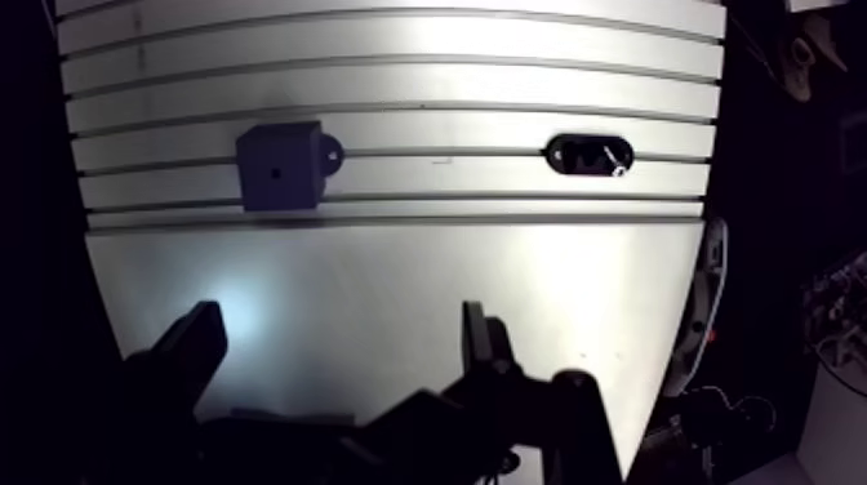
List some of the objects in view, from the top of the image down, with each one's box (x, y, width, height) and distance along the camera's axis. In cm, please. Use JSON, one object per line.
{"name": "shoe", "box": [778, 37, 37, 65], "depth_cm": 124.5}
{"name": "black oval plastic part", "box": [542, 134, 91, 43], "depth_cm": 51.2}

